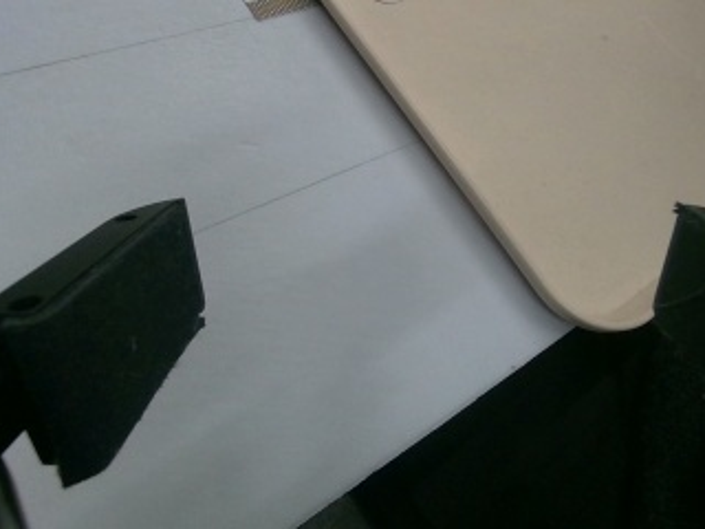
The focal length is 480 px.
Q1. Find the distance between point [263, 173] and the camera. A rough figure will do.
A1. 0.20 m.

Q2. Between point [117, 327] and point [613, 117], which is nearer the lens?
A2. Point [117, 327].

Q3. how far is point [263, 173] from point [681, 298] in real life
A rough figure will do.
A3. 0.16 m.

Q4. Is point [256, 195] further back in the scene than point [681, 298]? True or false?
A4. True.

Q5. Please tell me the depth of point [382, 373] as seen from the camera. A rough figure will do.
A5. 0.17 m.

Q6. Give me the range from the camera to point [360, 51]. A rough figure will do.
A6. 0.23 m.

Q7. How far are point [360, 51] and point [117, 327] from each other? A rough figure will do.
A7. 0.20 m.

